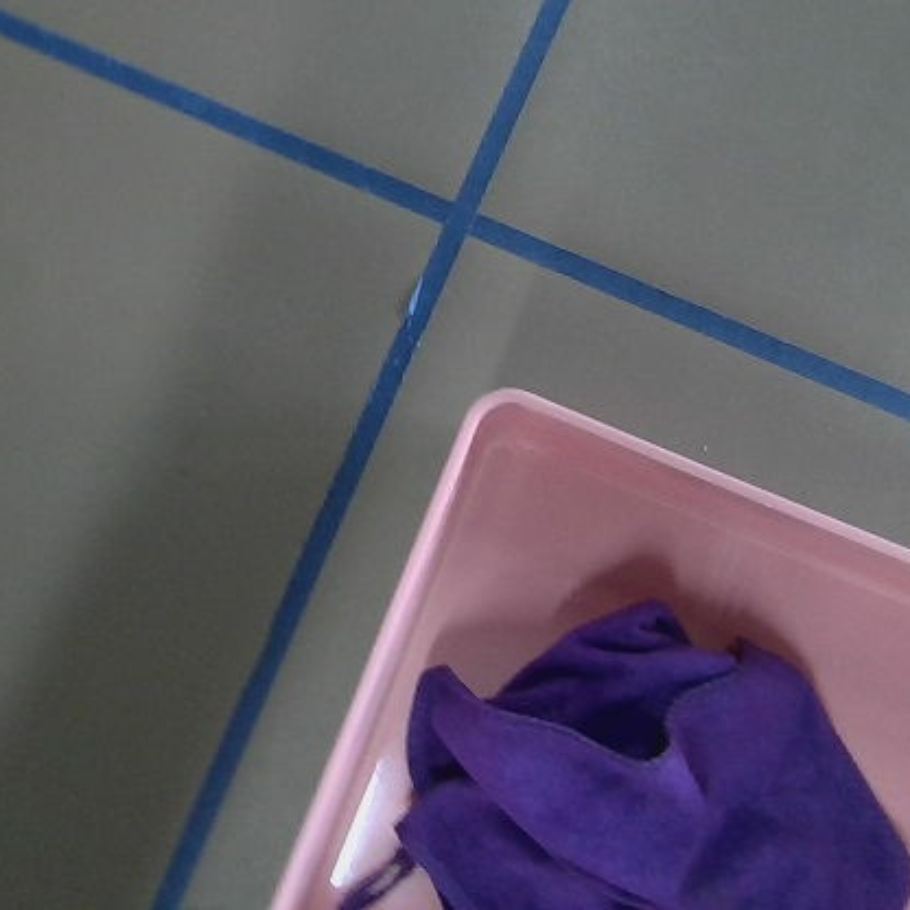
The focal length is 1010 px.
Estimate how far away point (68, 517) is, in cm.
41.3
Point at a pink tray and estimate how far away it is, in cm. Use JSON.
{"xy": [799, 563], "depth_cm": 40.3}
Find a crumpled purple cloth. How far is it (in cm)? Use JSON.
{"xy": [666, 779], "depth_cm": 34.7}
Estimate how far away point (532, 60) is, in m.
0.42
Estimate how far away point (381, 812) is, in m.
0.40
